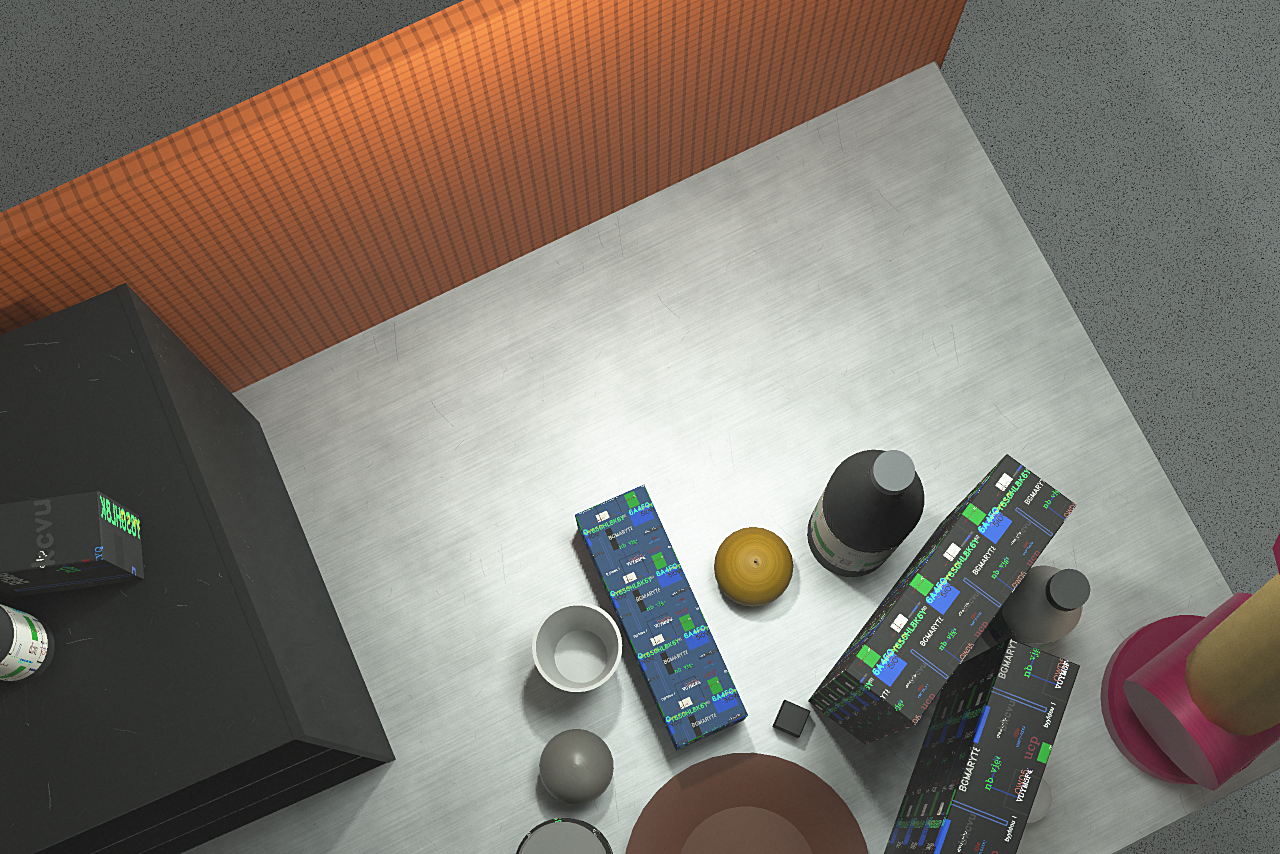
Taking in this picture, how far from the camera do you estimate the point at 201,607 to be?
1211 mm

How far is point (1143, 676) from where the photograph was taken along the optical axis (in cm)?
148.9

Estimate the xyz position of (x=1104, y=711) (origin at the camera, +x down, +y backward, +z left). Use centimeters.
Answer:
(24.1, -161.7, -39.3)

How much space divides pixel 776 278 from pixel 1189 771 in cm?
54.9

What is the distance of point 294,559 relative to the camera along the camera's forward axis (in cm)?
151.8

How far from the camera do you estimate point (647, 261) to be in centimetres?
171.4

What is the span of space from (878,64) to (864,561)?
1.472 feet

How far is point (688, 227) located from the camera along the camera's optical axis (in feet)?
5.645

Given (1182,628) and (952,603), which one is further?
(1182,628)

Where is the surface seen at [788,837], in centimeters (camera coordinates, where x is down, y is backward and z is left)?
(34.5, -160.6, -12.5)

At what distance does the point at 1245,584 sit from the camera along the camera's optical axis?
92.23 inches

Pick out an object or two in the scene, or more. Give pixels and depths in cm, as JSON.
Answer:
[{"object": "bottle", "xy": [1040, 608], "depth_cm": 146.6}, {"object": "ball", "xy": [576, 766], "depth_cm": 156.1}]

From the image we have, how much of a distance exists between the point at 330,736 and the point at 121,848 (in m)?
0.271

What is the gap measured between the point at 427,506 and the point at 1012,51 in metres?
1.196

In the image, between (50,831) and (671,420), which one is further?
(671,420)

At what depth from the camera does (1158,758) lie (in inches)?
62.49

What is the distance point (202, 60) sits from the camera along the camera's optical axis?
98.03 inches

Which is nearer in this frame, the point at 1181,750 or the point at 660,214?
the point at 1181,750
